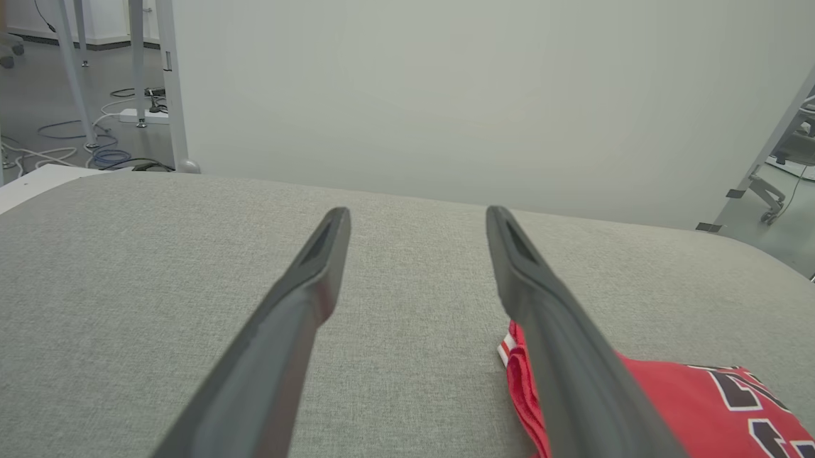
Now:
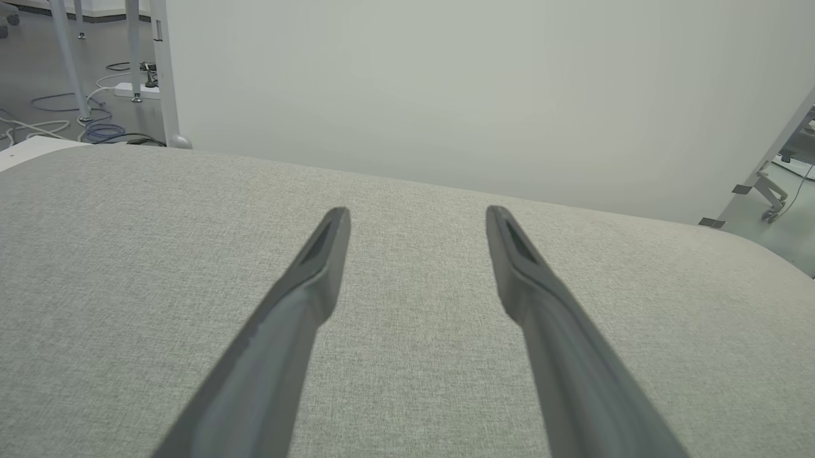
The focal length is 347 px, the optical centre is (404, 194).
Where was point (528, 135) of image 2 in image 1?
[525, 149]
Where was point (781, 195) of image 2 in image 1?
[778, 196]
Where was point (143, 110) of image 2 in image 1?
[147, 135]
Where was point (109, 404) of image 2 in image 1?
[149, 415]
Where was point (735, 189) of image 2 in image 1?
[729, 194]
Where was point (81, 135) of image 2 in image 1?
[88, 161]
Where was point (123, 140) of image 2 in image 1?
[130, 165]
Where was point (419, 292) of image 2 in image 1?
[427, 303]
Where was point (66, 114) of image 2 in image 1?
[73, 141]
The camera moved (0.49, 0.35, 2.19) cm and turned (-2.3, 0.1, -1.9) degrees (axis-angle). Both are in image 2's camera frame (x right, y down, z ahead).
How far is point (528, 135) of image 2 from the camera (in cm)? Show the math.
Match in image 1: (525, 149)
Lens distortion: small
Corrected for the turn = (525, 149) rotated by (2.3, -0.1, 1.9) degrees = (527, 139)
Shift in y = 139 - 135 = 4 px, too small to triangulate
Depth by eye ≈ 67.4 cm
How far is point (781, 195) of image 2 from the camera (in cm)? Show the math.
Match in image 1: (778, 196)
Lens distortion: too large to triangulate
Depth by eye ≈ 182.6 cm
